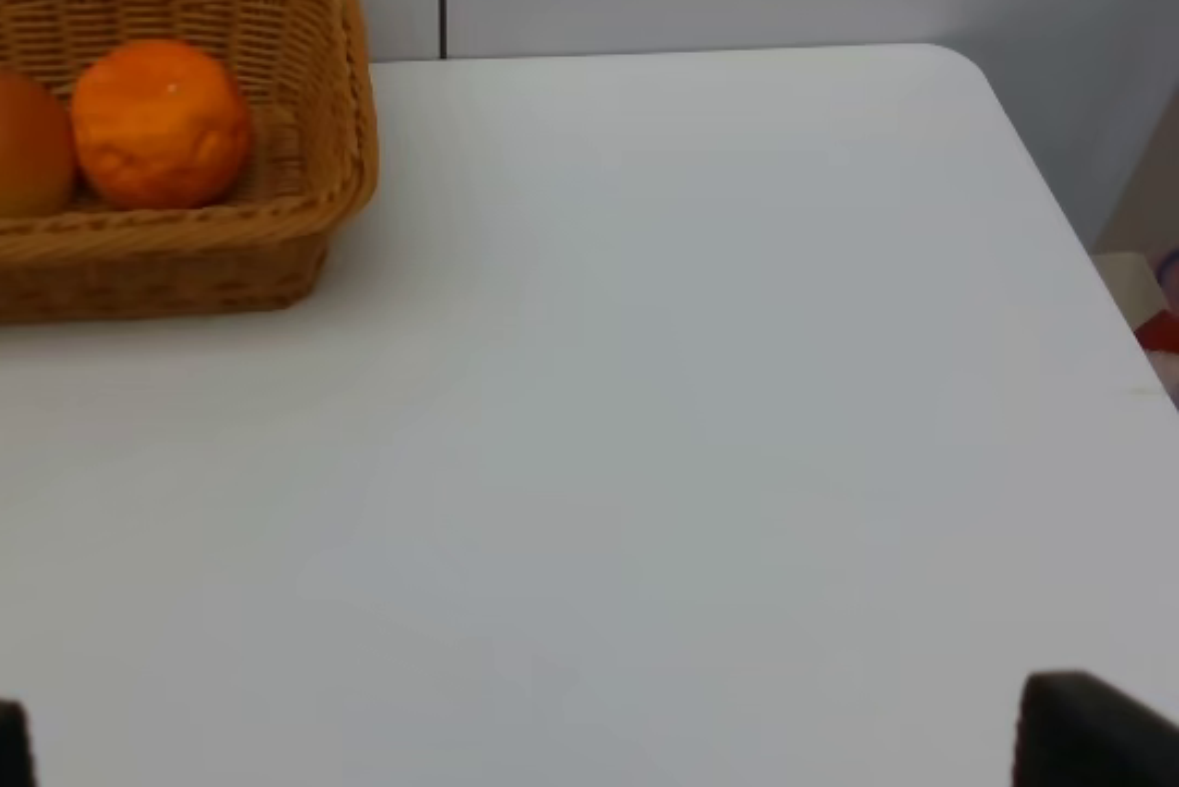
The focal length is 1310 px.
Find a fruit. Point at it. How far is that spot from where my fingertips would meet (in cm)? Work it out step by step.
Where the fingertips would meet: at (532, 757), depth: about 12.0 cm
Fruit: at (160, 110), depth: about 51.6 cm
Ahead = object depth - fingertip depth = 51.6 - 12.0 = 39.6 cm
Right of the fingertips: about -13.0 cm
Down from the fingertips: about -15.2 cm
Total distance = sqrt(ahead^2 + right^2 + down^2) = sqrt(39.6^2 + (-13.0)^2 + (-15.2)^2) = 44.4 cm
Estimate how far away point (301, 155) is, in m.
0.59
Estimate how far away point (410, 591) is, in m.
0.44
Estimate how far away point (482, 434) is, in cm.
48.7
